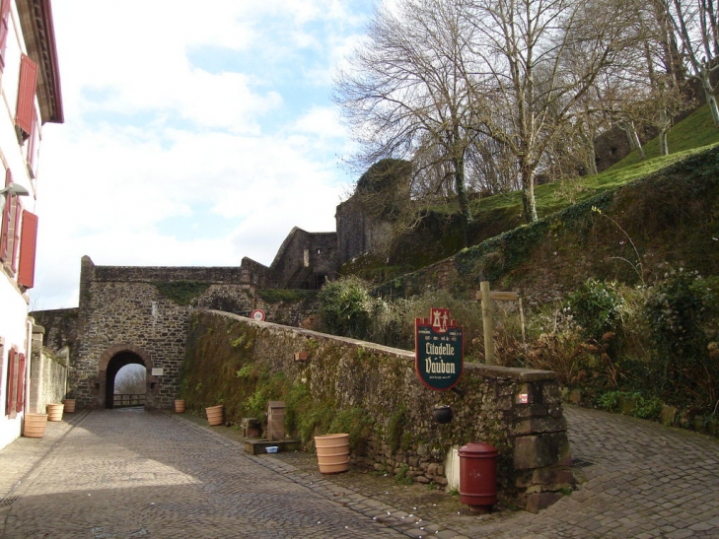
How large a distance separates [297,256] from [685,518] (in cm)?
2986

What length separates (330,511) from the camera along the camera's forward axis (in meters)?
7.33

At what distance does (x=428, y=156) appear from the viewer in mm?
21186

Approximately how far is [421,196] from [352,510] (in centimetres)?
1569

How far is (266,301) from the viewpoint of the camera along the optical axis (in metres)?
27.9

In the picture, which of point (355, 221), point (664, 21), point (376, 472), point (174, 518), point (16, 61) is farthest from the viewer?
point (355, 221)

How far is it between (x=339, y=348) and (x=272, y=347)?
4.08 metres

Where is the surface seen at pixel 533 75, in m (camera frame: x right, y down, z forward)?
(5.90, -6.60, 23.01)

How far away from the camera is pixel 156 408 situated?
2568 cm

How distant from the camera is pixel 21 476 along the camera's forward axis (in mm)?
9488

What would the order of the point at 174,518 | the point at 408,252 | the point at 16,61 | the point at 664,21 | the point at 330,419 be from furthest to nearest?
1. the point at 408,252
2. the point at 664,21
3. the point at 16,61
4. the point at 330,419
5. the point at 174,518

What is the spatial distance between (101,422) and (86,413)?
14.8 feet

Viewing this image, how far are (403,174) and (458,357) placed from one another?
49.7ft

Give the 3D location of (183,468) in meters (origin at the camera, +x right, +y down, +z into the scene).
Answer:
(-2.64, 3.00, 10.20)

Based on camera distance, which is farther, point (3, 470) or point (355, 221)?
point (355, 221)

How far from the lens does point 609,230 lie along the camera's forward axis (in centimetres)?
1379

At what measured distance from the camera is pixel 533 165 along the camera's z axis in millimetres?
19496

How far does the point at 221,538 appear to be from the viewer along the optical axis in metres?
6.17

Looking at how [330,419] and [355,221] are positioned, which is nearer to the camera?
[330,419]

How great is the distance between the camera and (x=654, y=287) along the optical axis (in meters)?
9.39

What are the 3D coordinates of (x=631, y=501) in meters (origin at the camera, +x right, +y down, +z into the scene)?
(2.49, 2.12, 6.20)

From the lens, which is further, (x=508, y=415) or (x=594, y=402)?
(x=594, y=402)

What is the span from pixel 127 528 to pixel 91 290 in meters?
21.5
